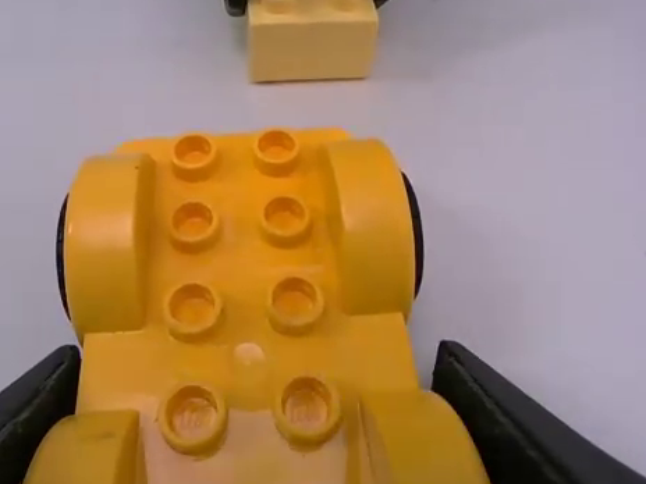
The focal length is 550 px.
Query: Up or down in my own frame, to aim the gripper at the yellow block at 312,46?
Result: up
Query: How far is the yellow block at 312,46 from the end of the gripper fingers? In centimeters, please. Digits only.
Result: 8.3
